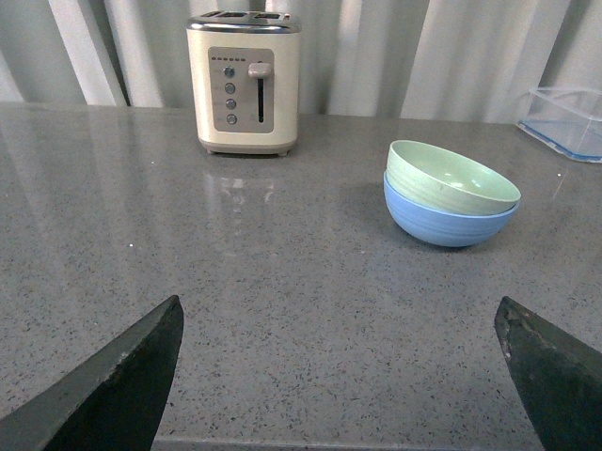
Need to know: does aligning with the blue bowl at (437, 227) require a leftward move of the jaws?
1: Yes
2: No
2
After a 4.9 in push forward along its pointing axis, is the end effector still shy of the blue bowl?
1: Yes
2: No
1
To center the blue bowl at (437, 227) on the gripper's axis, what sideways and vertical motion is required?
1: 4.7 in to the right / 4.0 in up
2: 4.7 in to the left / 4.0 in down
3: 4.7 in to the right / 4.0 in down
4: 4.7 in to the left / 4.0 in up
3
